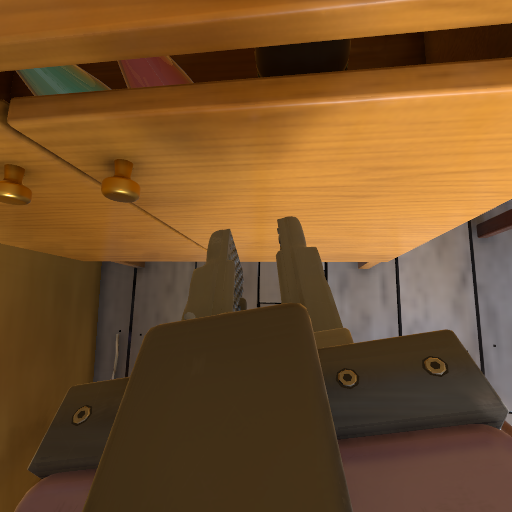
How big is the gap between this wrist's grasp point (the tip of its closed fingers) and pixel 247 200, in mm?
128

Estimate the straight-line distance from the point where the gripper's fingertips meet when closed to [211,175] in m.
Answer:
0.09

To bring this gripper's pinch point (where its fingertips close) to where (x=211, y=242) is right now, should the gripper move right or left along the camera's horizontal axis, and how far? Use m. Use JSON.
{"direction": "left", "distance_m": 0.022}

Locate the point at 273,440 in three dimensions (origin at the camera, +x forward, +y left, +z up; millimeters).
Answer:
(37, -2, -22)

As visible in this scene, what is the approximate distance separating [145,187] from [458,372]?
0.24m

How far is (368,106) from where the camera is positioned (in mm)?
145

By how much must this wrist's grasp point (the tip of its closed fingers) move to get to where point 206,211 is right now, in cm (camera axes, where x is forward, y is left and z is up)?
(15.5, 5.2, 4.0)

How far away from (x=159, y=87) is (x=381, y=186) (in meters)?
0.17

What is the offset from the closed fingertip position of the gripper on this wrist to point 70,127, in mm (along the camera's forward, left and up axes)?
(10, 103, 65)

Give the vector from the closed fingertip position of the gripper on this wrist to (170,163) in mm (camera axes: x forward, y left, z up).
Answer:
(50, 59, 58)

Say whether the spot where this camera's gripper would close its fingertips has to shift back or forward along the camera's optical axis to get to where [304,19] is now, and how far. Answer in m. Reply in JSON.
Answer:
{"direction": "back", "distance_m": 0.036}

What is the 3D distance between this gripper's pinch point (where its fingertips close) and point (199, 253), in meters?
0.43

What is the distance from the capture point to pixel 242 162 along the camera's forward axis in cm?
20.4

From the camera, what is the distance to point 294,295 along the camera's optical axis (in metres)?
0.10

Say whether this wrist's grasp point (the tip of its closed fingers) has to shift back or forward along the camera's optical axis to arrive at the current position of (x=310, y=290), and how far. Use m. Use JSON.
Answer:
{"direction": "back", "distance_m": 0.056}

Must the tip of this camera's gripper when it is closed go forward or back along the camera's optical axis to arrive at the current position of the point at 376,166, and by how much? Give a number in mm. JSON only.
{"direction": "forward", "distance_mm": 47}

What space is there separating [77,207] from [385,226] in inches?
13.11

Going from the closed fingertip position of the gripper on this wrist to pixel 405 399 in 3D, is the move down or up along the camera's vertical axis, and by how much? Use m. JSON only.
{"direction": "down", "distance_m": 0.032}

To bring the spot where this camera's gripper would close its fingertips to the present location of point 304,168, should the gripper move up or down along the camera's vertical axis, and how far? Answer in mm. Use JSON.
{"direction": "up", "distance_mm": 55}

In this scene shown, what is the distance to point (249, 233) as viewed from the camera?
404 millimetres
